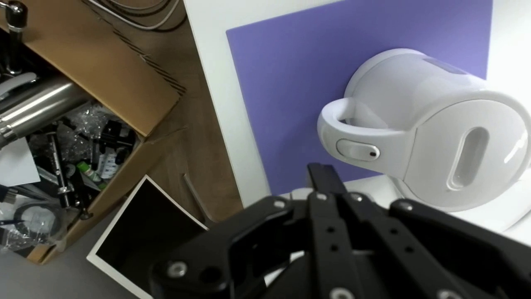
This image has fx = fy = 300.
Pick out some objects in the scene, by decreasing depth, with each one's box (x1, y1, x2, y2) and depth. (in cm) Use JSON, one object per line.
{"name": "black board with white border", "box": [87, 175, 208, 299], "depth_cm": 106.3}
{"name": "clear plastic bag", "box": [29, 125, 90, 163], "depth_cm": 85.1}
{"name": "clear plastic bag", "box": [0, 198, 67, 251], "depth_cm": 80.4}
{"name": "clear plastic bag", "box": [66, 103, 123, 139], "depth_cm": 79.9}
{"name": "white paper", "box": [0, 138, 40, 186], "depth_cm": 75.7}
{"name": "cardboard box", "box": [19, 0, 180, 264], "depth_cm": 72.6}
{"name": "silver metal cylinder", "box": [0, 76, 90, 149], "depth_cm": 65.5}
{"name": "purple mat", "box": [227, 0, 492, 194], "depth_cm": 41.0}
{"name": "white electric kettle", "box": [318, 49, 531, 212], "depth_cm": 25.5}

